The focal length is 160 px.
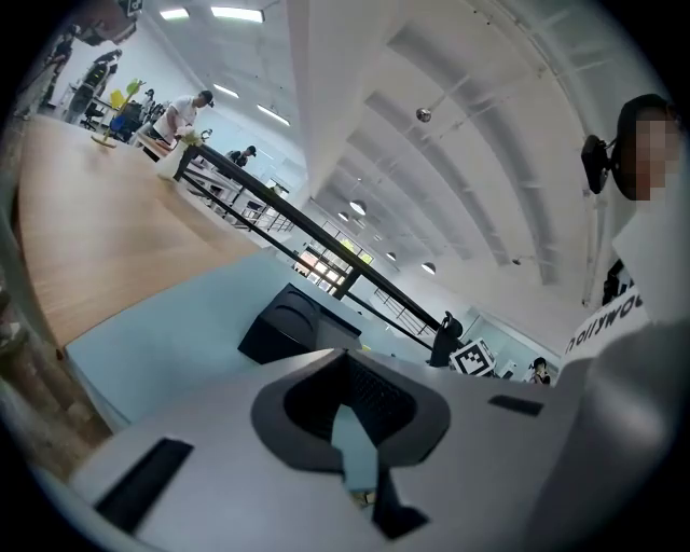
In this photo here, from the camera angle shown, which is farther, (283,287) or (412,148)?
(412,148)

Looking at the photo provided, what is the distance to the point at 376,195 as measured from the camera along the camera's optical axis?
5143 mm

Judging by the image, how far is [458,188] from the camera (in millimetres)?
2984

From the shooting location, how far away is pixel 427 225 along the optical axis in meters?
4.82

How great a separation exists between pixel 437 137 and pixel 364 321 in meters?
3.61

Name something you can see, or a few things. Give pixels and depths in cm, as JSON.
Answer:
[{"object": "black sleeve", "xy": [283, 325], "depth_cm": 24.7}]

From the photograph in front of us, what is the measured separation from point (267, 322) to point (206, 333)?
0.11m

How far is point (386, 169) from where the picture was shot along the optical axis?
3.95 metres

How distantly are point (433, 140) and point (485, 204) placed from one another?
177.9cm

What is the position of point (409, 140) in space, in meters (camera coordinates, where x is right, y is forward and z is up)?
(1.293, 2.634, 2.687)

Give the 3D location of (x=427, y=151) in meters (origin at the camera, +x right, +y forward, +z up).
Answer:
(1.708, 2.708, 2.536)

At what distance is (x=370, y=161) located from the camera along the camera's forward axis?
3.99 metres

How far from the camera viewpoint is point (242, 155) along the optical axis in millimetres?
2543

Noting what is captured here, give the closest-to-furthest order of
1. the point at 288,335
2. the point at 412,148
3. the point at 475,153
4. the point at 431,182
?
the point at 288,335 → the point at 475,153 → the point at 412,148 → the point at 431,182

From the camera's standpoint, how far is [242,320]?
0.951 feet

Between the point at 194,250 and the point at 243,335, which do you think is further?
the point at 194,250

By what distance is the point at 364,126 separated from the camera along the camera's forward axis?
307.6 centimetres

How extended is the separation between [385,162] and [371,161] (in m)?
0.44
